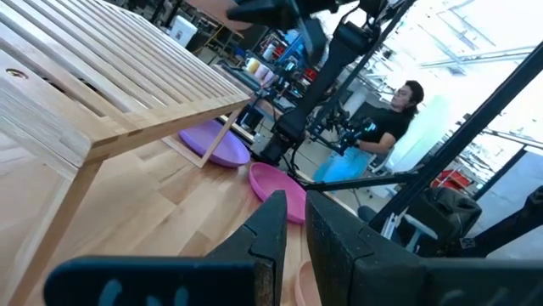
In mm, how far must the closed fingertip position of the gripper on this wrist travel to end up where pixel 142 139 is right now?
132

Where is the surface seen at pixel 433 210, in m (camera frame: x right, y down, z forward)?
(1.271, 0.434, 2.158)

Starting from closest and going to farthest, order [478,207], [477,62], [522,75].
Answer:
1. [522,75]
2. [478,207]
3. [477,62]

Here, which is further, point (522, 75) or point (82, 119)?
point (522, 75)

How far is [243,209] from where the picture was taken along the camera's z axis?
518 millimetres

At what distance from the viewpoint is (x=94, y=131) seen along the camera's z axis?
14.4cm

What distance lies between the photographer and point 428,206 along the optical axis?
221.3cm

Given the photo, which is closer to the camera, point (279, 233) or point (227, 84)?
point (279, 233)

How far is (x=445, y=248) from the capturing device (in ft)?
6.57

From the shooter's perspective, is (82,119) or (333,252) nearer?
(333,252)

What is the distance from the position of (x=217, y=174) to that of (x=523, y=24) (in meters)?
3.99

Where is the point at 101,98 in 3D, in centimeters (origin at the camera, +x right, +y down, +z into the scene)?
(-11.2, -3.7, 17.8)

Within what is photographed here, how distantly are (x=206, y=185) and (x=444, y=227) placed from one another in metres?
2.15

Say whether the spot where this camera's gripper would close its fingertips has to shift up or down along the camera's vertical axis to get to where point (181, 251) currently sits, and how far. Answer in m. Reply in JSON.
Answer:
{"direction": "down", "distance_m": 0.101}

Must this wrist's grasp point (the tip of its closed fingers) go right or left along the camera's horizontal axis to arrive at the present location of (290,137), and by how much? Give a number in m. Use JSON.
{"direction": "right", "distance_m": 0.036}

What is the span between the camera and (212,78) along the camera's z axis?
1.451ft

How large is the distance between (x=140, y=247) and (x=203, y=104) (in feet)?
0.58

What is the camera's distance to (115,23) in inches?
14.12

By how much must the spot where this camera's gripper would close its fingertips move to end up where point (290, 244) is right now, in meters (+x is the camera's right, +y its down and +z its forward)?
(0.022, 0.147, 0.405)

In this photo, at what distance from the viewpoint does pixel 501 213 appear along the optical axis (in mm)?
2026

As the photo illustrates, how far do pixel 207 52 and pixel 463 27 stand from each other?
146.43 inches

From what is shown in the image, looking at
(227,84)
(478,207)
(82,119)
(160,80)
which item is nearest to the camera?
(82,119)

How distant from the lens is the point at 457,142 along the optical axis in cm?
70.9

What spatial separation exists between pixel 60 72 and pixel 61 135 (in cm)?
5.9

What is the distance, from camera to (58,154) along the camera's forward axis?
13.8 cm

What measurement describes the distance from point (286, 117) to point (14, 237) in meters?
0.57

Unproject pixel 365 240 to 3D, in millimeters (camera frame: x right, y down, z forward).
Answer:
(22, 21, 66)
